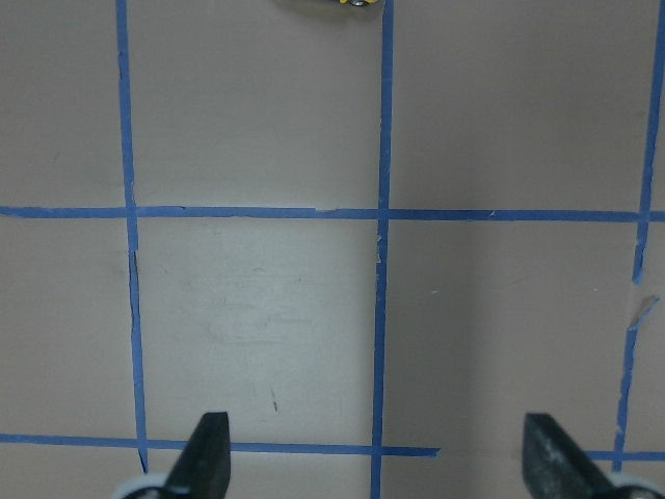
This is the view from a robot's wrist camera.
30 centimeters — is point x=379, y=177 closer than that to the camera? No.
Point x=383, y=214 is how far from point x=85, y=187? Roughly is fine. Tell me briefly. From point x=85, y=187 to point x=383, y=214 it is 29 centimeters.
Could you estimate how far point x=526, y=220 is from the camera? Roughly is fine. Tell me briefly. The range from the camera to point x=526, y=220 is 45 centimeters.
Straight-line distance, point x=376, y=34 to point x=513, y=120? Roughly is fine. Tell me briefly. The straight-line distance between point x=376, y=34 and point x=513, y=120 is 15 centimeters.
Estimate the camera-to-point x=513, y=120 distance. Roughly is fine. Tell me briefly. Point x=513, y=120 is at a depth of 44 centimeters.
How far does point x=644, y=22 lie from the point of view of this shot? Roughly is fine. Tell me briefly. Looking through the camera, point x=644, y=22 is about 42 centimeters away.
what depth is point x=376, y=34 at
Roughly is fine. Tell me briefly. The camera sees point x=376, y=34 at a depth of 43 centimeters.
